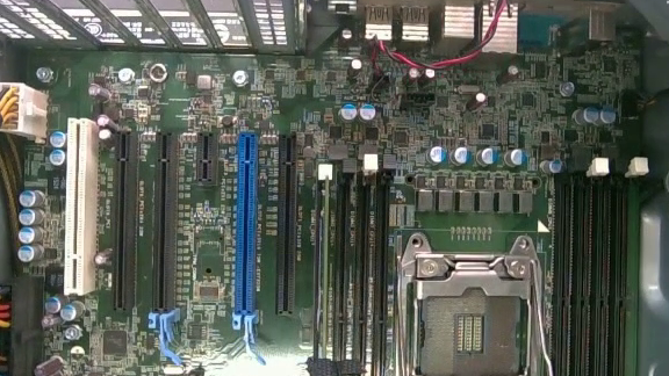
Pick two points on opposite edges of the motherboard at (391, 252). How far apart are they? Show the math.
Real size: about 31.9 cm
Opposite edges: (28, 264), (635, 244)
Apparent size = sqrt((635 - 28)^2 + (264 - 244)^2) = 607 px
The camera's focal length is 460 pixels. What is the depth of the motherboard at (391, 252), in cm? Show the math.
Distance = focal length * real size / apparent size = 460 * 31.9 / 607 = 24.2 cm
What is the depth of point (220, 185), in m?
0.238
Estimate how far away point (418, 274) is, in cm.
23.4
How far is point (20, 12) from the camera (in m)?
0.191
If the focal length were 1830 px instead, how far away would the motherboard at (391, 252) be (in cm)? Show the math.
Distance = focal length * real size / apparent size = 1830 * 31.9 / 607 = 96.2 cm
